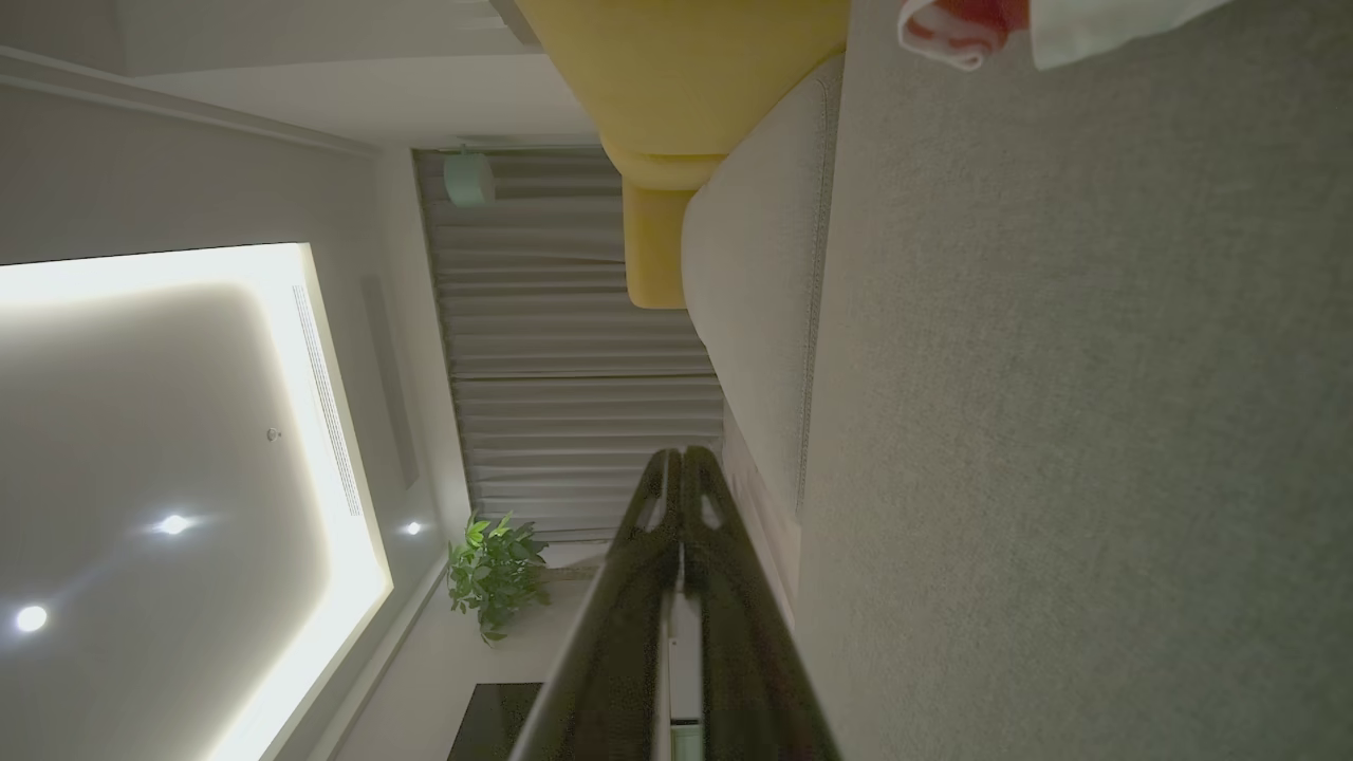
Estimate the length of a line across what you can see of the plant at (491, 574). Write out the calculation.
Physical span ≈ 75.7 cm
Edge pixels: (452, 604), (537, 540)
Span in the image = √((537 - 452)² + (604 - 540)²) = 106 px
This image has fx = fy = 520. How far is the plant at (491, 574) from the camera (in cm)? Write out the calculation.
Distance from the camera = focal length × physical span / span in the image = 520 × 75.7 / 106 = 371.4 cm
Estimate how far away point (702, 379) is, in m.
3.884
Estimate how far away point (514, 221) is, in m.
3.479
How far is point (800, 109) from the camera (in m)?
0.562
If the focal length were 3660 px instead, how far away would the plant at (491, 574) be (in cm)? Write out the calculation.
Distance from the camera = focal length × physical span / span in the image = 3660 × 75.7 / 106 = 2613.8 cm
